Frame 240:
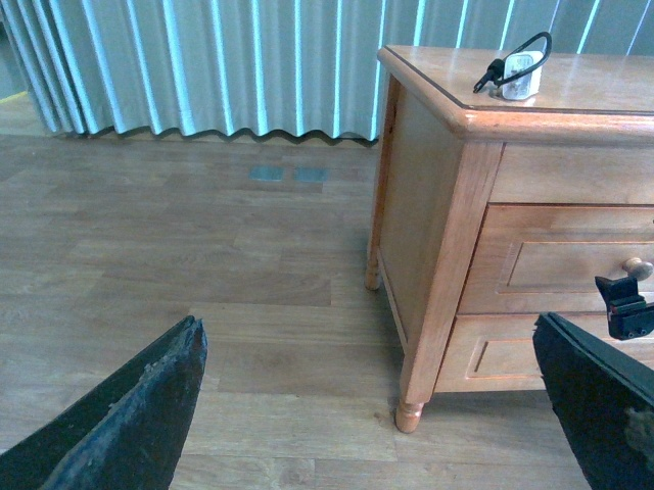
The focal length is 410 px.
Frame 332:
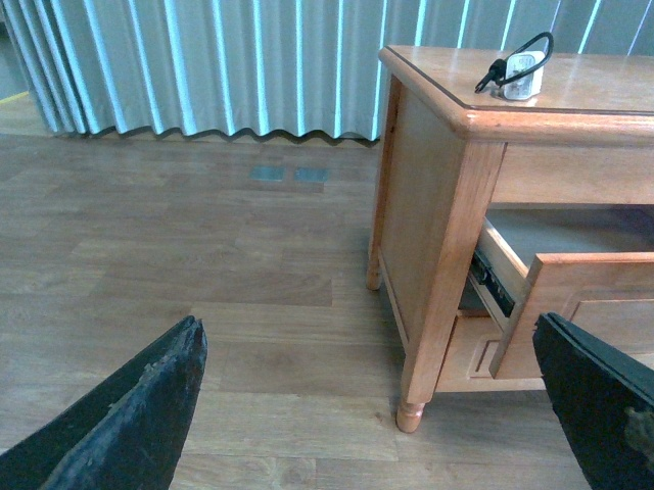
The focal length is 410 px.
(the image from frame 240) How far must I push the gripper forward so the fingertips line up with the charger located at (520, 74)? 0.299 m
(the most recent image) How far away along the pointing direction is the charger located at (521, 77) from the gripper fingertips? 0.301 m
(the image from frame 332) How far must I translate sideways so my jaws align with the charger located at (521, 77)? 0.160 m right
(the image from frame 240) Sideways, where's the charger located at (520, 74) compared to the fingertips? 0.158 m right
